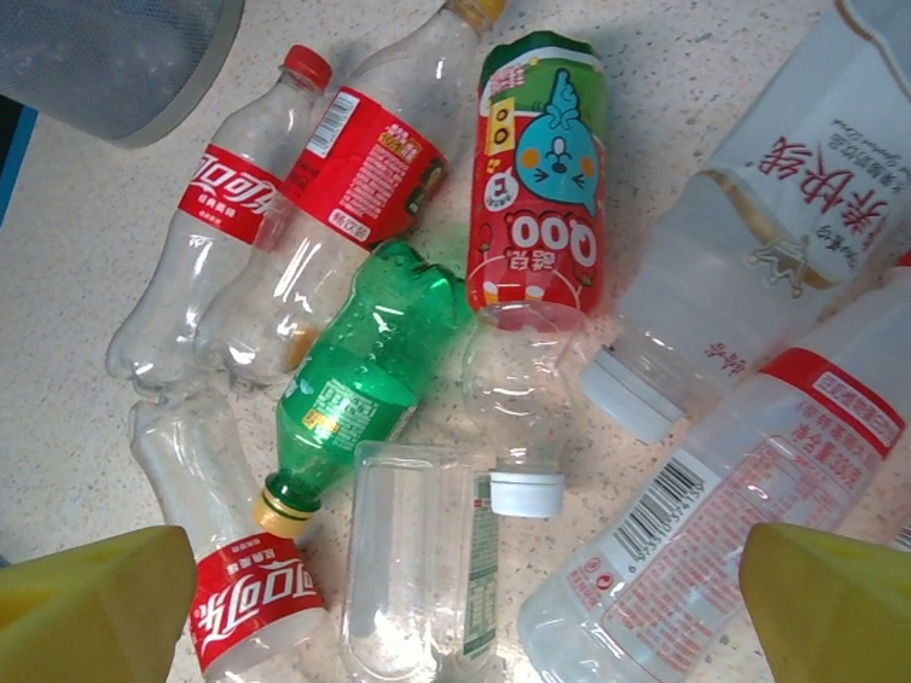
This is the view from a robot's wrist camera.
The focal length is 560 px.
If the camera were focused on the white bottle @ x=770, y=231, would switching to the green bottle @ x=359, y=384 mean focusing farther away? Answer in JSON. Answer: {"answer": "yes"}
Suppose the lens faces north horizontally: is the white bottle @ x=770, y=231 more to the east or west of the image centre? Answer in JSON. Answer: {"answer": "east"}
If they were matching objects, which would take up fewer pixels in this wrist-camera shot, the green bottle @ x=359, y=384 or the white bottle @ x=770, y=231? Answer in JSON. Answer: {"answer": "the green bottle"}
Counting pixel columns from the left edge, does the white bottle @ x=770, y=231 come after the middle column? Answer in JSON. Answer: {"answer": "yes"}
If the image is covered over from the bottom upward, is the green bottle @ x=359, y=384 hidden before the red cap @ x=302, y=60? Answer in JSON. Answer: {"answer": "yes"}
